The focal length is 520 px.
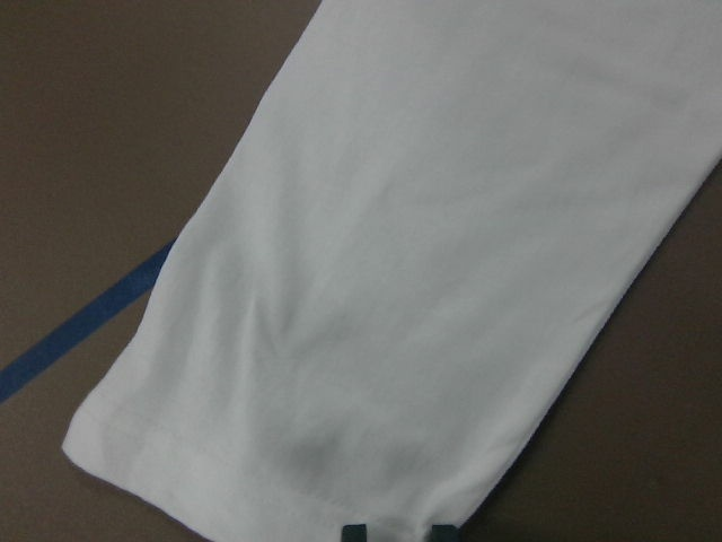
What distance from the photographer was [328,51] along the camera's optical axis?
208 mm

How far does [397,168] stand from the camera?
0.19m

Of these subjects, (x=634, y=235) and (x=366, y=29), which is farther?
(x=366, y=29)

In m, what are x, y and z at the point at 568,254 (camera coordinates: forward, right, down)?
(0.178, 0.070, -0.007)

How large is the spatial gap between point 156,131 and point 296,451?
0.13m

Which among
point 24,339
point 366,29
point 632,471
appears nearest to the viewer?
point 632,471

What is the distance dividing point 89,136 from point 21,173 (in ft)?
0.10

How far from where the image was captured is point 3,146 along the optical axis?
20.7cm

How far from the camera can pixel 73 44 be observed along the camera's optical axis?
21.9cm

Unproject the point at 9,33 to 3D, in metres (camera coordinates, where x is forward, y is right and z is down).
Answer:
(0.223, -0.151, -0.103)

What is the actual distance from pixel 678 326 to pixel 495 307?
0.06 metres

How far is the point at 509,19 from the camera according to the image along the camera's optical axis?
0.676 feet

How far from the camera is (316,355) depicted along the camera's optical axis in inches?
6.91

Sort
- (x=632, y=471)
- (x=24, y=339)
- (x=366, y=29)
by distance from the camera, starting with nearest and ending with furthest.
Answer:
(x=632, y=471) < (x=24, y=339) < (x=366, y=29)

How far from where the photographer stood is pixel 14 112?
0.21 m

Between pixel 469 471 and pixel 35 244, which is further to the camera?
pixel 35 244

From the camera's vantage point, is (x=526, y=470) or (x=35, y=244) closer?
(x=526, y=470)

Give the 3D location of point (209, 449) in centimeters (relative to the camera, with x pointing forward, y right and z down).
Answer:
(17.0, -4.9, 5.7)

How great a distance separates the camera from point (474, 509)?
0.16m

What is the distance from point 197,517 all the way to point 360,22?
7.49 inches

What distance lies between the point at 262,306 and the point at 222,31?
11.8 cm

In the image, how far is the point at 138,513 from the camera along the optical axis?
0.542 feet
